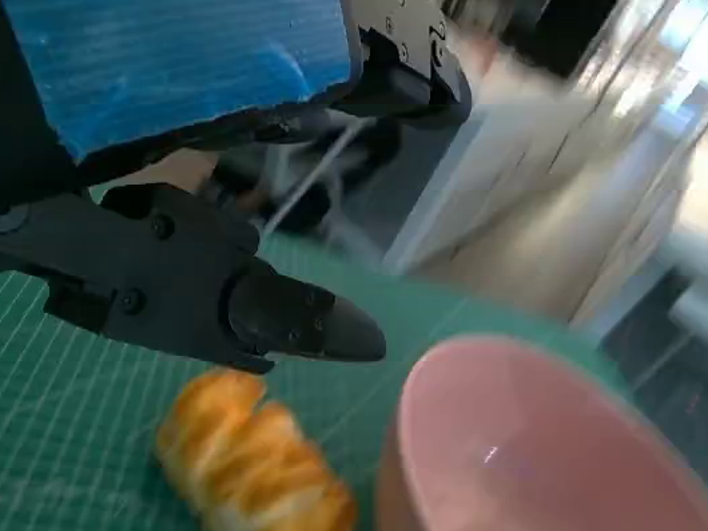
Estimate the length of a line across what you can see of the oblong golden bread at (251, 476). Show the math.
Actual size ≈ 6.2 cm
Edges: (199, 517), (305, 435)
Apparent size = √((305 - 199)² + (517 - 435)²) = 134 px
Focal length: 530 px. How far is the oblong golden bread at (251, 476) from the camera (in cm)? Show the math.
Depth = focal length · actual size / apparent size = 530 · 6.2 / 134 = 24.5 cm
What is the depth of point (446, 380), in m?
0.307
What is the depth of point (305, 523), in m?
0.239
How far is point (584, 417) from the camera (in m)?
0.324
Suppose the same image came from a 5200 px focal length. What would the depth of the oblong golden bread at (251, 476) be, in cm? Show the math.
Depth = focal length · actual size / apparent size = 5200 · 6.2 / 134 = 240.6 cm
